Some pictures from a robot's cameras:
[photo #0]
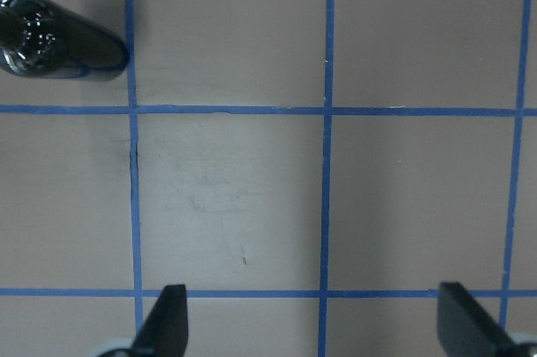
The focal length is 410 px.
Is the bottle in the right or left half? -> Left
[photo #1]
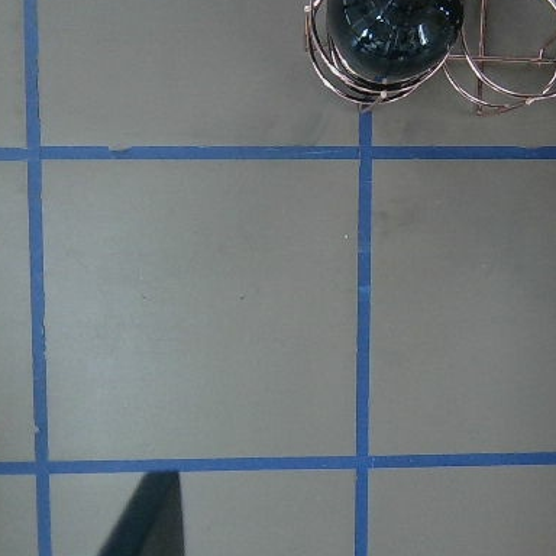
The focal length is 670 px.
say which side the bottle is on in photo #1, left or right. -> Right
